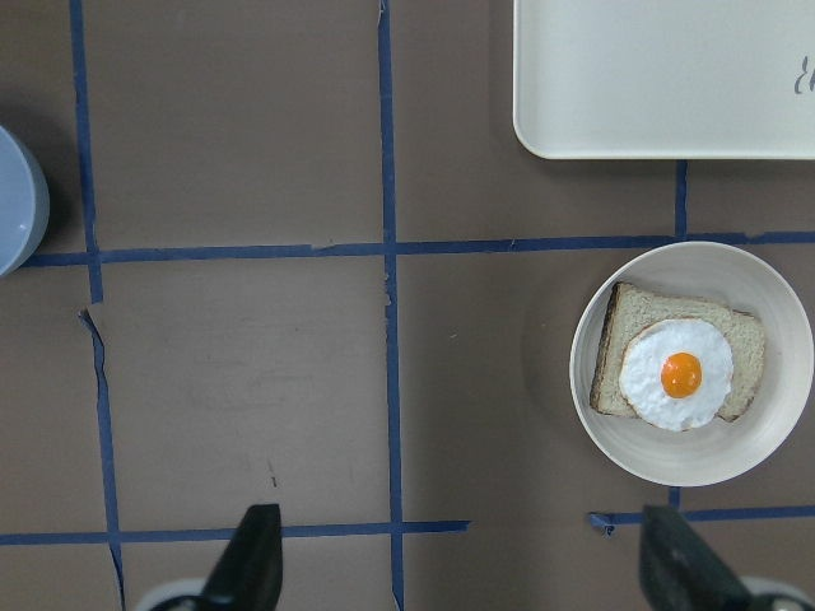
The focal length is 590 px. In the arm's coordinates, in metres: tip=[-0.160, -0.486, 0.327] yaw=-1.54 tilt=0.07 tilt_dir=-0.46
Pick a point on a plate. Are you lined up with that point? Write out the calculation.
Plate: pixel (694, 461)
Where the gripper would land: (416, 356)
Error right in the picture ~ 0.229 m
Error up in the picture ~ -0.092 m
Picture right, in the arm's axes = (cos(yaw), sin(yaw)) = (cos(-1.54), sin(-1.54)) = (0.031, -1.000)
Picture up, in the arm's axes = (-sin(yaw), cos(yaw)) = (1.000, 0.031)
Move = error right * picture right + error up * picture up = 0.229 * (0.031, -1.000) + (-0.092) * (1.000, 0.031) = (-0.085, -0.232) m
Target = tip + move = (-0.160, -0.486) + (-0.085, -0.232) = (-0.245, -0.718) m
Length of the move = sqrt((-0.085)**2 + (-0.232)**2) = 0.247 m
Lined up (within 0.02 m)? 0.247 >= 0.02, so no
